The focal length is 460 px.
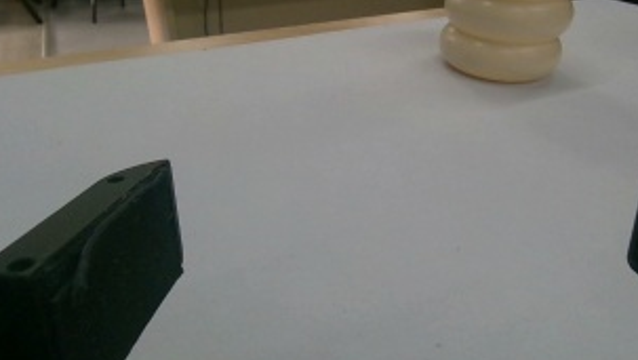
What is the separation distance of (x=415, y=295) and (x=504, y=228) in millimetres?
65

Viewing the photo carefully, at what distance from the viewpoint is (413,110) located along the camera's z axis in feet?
1.070

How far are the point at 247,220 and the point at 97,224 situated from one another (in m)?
0.155

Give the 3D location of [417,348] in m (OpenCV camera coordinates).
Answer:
(0.036, 0.061, 0.163)

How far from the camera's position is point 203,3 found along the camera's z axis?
60.02 inches

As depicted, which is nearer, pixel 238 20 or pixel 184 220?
pixel 184 220

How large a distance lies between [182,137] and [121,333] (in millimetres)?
232

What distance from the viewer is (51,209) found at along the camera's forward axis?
0.768 feet

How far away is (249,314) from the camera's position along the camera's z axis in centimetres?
17.8

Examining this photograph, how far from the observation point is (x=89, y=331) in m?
0.067

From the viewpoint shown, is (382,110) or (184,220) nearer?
(184,220)

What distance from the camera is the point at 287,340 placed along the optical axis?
6.60 inches

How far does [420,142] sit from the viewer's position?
28.8 centimetres

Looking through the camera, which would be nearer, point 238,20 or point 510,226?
point 510,226

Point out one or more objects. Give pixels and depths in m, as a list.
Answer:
- cup (512, 11): 0.330 m

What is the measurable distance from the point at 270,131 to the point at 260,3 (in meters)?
1.438

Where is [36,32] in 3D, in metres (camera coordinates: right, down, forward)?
(-1.640, -0.863, 2.768)

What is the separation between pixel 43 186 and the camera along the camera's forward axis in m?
0.250
